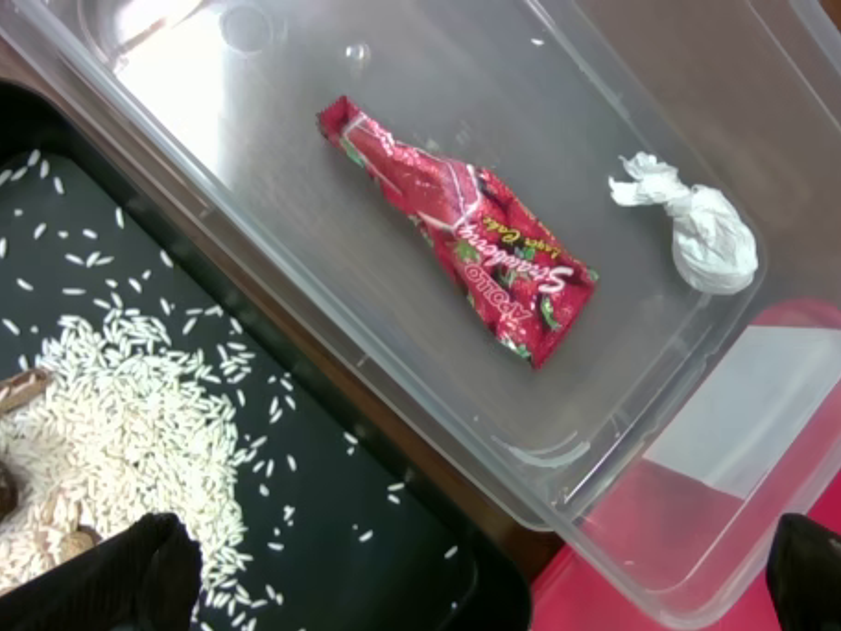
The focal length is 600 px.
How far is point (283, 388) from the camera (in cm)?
24.0
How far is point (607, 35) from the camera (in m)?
0.278
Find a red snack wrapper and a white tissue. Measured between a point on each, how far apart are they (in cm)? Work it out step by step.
Red snack wrapper: pixel (526, 283), depth ≈ 26.0 cm
White tissue: pixel (714, 248), depth ≈ 26.8 cm
Gap in the image plane ≈ 8.6 cm
Depth gap = 26.8 − 26.0 = 0.8 cm
Distance = √(gap in the image plane² + depth gap²) = √(8.6² + 0.8²) = 8.6 cm
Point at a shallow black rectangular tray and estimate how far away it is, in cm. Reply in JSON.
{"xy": [379, 593], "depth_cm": 24.8}
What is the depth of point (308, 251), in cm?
24.5
